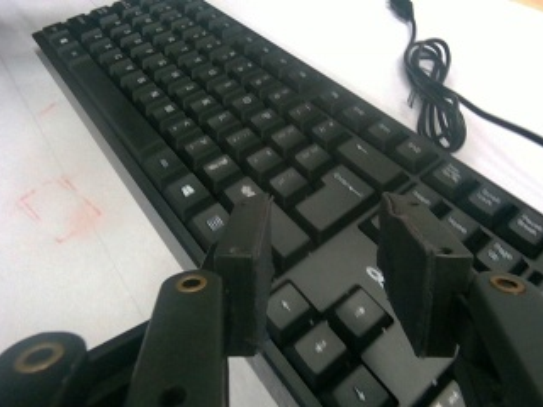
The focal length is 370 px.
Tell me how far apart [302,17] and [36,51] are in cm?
21.7

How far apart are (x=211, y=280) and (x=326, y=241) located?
89 mm

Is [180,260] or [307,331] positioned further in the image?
[180,260]

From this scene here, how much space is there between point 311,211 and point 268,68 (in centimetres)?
11.7

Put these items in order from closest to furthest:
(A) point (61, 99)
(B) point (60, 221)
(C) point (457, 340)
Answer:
(C) point (457, 340), (B) point (60, 221), (A) point (61, 99)

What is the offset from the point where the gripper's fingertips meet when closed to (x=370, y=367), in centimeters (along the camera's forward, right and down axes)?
(1.0, 1.8, 4.9)

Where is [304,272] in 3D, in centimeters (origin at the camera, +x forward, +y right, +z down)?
(14.6, 1.3, 2.7)

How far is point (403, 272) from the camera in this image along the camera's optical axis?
0.276 ft

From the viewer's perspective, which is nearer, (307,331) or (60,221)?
(307,331)

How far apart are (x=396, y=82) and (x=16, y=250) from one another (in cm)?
24.5

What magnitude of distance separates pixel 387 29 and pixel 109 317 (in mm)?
288

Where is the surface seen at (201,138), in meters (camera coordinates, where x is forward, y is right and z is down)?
(0.195, -0.036, -0.034)

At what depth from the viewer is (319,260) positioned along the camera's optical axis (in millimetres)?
148

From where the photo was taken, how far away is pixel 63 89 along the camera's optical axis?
26.6 centimetres

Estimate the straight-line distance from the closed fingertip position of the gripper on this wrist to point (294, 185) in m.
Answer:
0.058

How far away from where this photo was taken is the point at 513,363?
0.167 ft

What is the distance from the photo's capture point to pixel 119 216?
19.1 centimetres

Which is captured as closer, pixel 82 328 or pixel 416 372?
pixel 416 372

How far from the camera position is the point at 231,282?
0.075m

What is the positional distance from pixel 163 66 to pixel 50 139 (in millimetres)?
83

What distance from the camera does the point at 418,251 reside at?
0.076m

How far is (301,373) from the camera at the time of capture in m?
0.124

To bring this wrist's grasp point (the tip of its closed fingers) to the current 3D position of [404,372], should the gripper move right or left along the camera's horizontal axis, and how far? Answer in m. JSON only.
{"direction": "right", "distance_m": 0.029}

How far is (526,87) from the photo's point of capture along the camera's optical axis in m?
0.243

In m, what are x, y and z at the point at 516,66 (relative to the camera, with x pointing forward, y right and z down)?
(0.259, 0.181, -0.101)

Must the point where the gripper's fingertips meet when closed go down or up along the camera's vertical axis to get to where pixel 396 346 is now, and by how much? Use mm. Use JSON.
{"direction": "down", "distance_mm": 43}

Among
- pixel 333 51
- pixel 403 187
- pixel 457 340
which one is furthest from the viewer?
pixel 333 51
